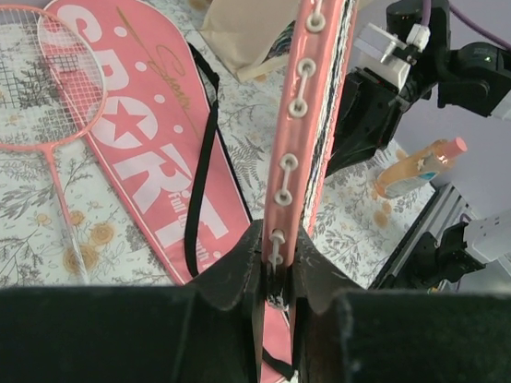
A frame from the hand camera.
The remaining forward travel before the fingers are even with the strap at column 278, row 365 is 1.8 in.
